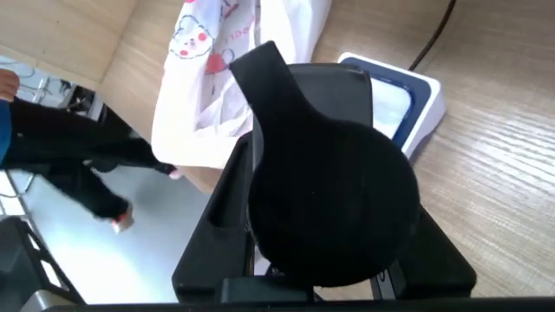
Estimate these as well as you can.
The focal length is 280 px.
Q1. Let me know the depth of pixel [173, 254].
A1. 1.370 m

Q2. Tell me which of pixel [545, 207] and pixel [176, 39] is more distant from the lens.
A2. pixel [176, 39]

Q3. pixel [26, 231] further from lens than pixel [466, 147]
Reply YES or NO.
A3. YES

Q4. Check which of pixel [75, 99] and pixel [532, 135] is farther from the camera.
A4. pixel [75, 99]

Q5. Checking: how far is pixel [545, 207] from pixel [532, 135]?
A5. 0.057 m

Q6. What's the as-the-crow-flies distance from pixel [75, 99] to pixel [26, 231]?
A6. 1.602 m

